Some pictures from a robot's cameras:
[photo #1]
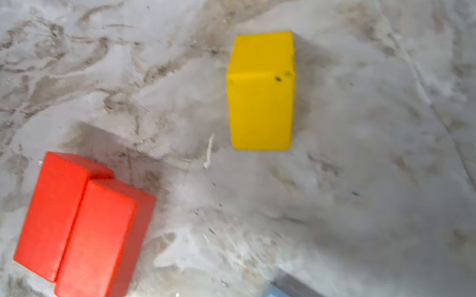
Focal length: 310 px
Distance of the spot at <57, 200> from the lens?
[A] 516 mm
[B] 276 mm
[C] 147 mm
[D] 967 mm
C
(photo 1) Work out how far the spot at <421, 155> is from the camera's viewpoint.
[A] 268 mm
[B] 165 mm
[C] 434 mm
B
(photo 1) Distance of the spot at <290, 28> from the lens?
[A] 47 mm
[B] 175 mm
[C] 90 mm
B
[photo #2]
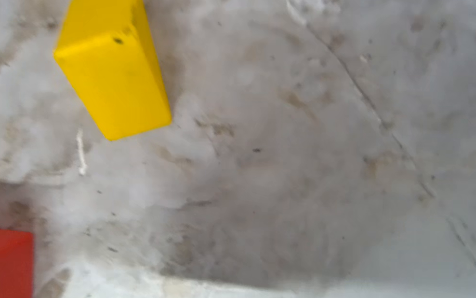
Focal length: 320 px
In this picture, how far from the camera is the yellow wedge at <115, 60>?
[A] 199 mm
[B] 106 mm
B
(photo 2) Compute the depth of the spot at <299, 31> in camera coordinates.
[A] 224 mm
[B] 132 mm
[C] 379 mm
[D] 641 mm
B
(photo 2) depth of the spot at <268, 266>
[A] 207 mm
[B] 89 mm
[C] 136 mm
C
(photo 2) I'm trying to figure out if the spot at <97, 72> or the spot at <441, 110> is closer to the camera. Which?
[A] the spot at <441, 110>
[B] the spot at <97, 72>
B
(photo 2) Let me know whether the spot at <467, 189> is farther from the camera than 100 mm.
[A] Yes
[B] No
A
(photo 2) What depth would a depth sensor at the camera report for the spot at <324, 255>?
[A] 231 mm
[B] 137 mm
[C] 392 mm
B
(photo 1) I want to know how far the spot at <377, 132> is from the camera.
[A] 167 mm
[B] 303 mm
A
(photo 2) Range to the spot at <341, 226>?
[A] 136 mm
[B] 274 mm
A
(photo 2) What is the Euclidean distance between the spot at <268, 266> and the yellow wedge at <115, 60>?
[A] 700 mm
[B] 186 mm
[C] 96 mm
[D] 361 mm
C
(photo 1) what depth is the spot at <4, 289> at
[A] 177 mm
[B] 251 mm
A
